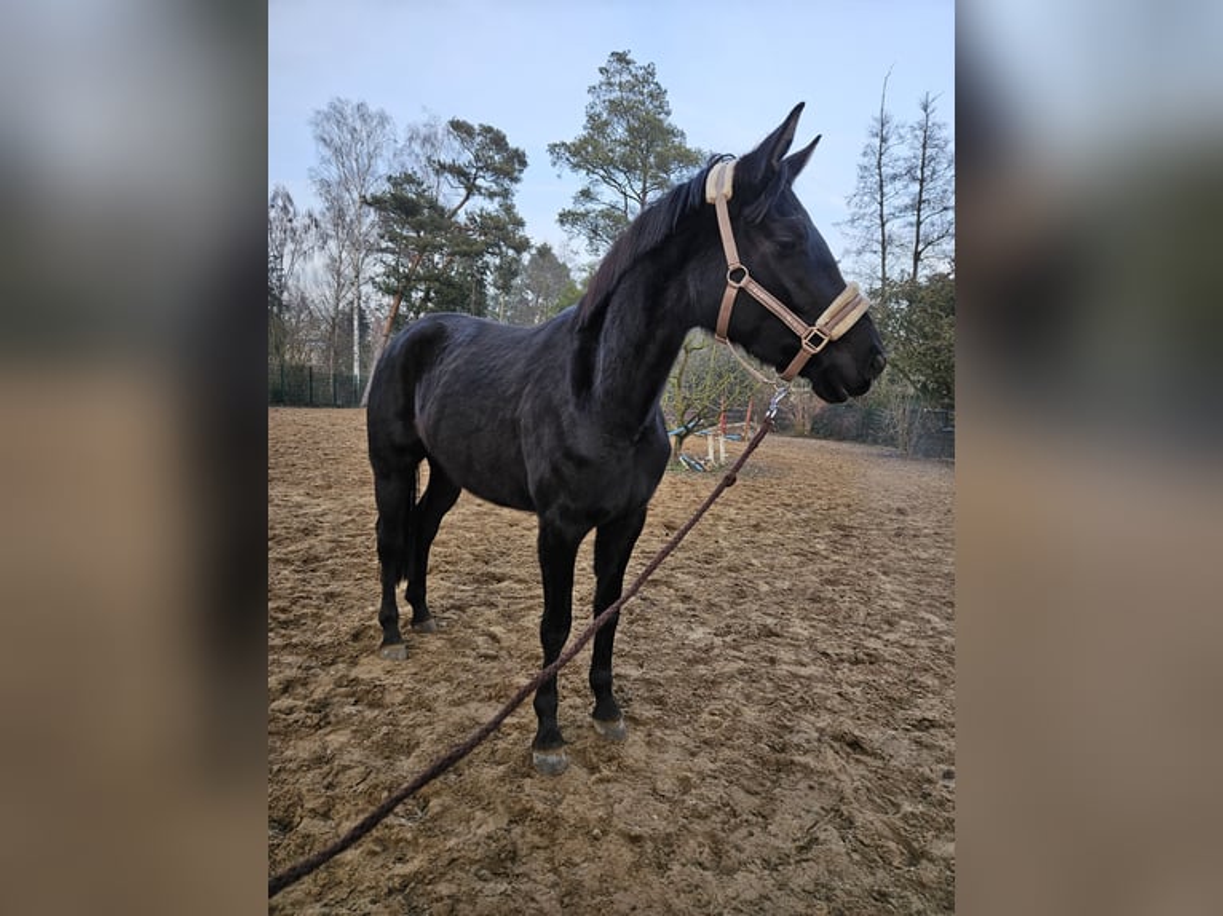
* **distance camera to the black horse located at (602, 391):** 198.4 centimetres
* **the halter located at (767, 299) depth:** 173.6 centimetres
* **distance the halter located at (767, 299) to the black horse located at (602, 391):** 55.2 centimetres
